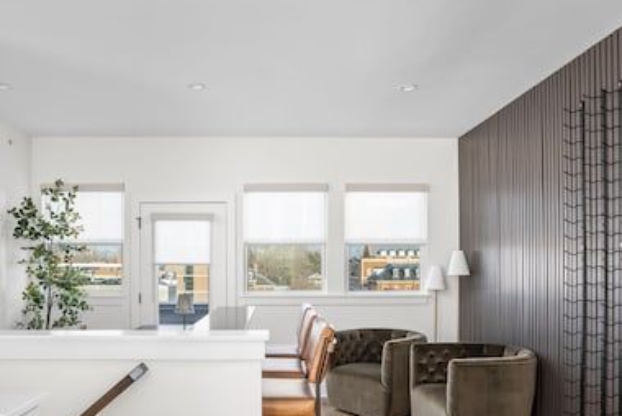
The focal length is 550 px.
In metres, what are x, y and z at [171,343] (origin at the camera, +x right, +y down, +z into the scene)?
(-0.55, 0.53, 2.09)

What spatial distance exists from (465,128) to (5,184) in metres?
4.21

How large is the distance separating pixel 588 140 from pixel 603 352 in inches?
49.8

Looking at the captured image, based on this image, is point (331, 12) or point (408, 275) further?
point (408, 275)

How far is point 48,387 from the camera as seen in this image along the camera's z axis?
2.03 metres

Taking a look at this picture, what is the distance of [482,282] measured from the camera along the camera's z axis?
4.98 metres

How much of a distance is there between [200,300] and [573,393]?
3428mm

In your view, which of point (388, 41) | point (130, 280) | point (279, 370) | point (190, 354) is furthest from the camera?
point (130, 280)

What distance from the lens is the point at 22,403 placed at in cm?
108

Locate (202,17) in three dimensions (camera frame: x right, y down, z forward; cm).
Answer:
(-57, -98, 295)

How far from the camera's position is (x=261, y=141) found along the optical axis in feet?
18.1

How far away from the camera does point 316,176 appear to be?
5.52 meters

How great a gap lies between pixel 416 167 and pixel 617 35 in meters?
2.57

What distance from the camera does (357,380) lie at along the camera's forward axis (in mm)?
4605

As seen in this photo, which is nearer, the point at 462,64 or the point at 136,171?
the point at 462,64

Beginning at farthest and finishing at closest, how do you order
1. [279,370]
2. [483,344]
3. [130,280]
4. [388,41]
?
[130,280] → [483,344] → [388,41] → [279,370]

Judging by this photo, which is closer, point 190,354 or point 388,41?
point 190,354

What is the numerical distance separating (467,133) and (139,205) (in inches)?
128

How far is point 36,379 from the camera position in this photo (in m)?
2.03

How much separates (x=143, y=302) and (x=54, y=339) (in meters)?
3.39

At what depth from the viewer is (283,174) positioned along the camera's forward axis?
549 centimetres

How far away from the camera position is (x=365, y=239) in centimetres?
556

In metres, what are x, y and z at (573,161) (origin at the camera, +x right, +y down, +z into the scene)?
(1.65, -0.28, 3.60)
